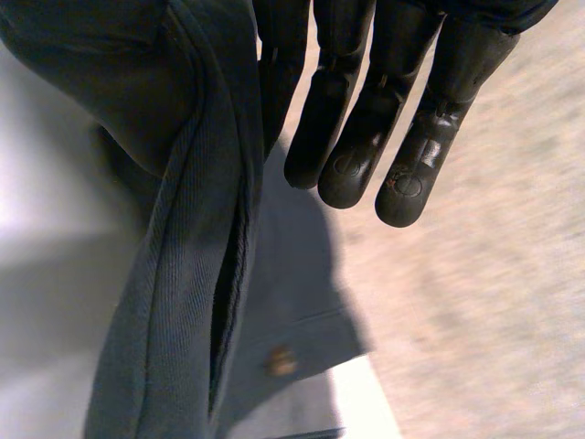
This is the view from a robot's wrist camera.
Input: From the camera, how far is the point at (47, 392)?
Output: 18.4 cm
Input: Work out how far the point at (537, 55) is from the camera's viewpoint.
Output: 53.7 cm
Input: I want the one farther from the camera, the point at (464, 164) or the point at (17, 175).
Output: the point at (464, 164)
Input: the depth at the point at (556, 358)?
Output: 52.4 cm
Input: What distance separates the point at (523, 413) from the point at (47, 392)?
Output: 63.1 cm
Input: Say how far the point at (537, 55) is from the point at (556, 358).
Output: 45.3 cm
